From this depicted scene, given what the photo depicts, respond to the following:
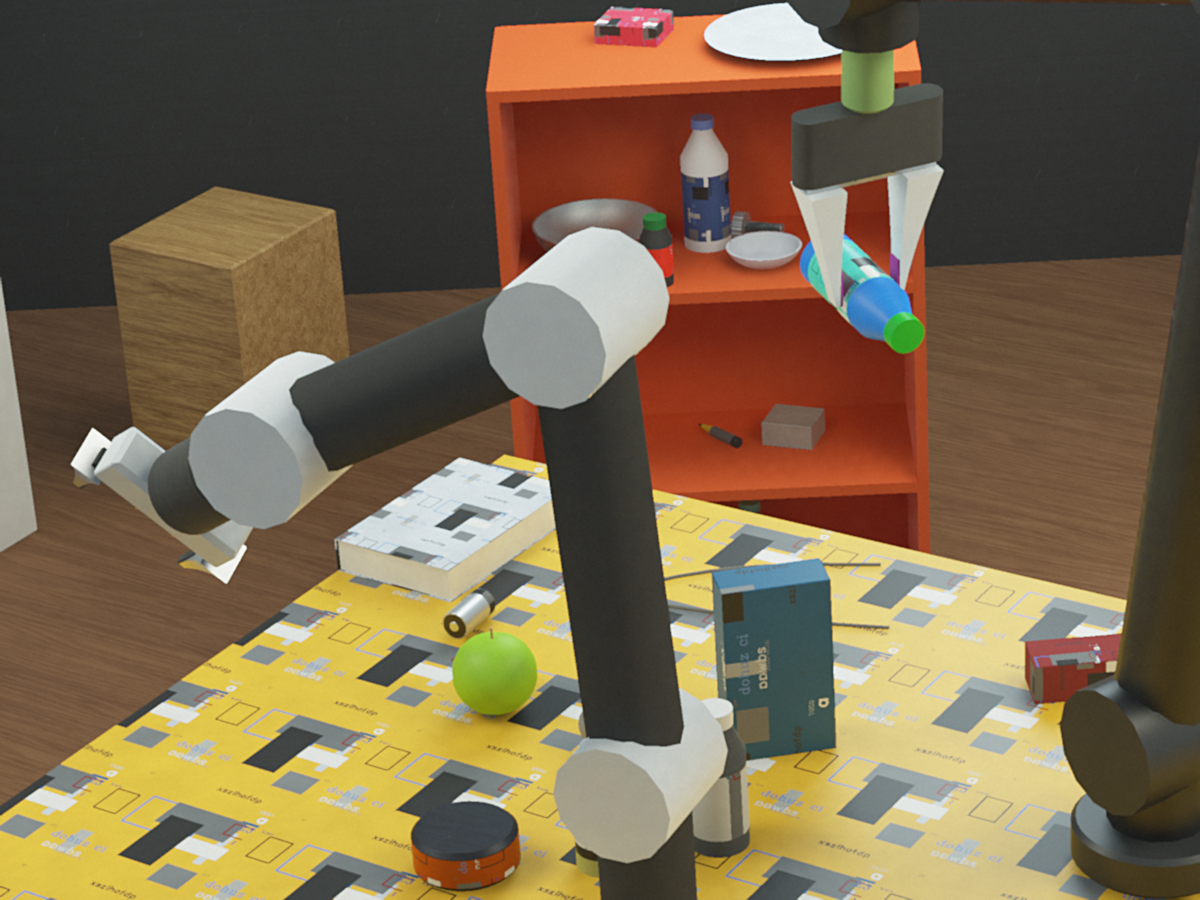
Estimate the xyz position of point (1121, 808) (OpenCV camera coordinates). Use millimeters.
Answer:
(393, 270, 2574)

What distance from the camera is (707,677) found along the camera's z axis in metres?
2.94

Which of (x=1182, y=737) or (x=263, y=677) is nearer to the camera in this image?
(x=1182, y=737)

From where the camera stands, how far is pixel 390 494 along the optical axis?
209.53 inches

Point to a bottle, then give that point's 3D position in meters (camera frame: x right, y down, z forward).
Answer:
[868, 298], at (0.213, -0.120, 2.717)

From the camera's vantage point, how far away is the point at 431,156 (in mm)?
5938

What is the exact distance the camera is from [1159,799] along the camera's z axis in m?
2.56

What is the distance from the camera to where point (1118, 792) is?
2.57m

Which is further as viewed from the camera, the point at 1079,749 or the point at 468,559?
the point at 468,559

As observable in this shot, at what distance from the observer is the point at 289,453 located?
7.603 feet

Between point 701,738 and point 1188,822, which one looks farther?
point 1188,822

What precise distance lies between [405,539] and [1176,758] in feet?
2.82

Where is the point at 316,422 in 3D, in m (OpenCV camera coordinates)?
(-0.193, -0.019, 2.331)

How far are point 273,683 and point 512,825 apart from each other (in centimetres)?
38.0

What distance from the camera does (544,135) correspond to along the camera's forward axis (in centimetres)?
463.2

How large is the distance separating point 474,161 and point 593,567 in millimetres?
3661

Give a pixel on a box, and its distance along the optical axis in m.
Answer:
(776, 656), 2.771 m

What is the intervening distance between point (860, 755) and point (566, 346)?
0.69 meters

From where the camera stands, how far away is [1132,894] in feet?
8.50
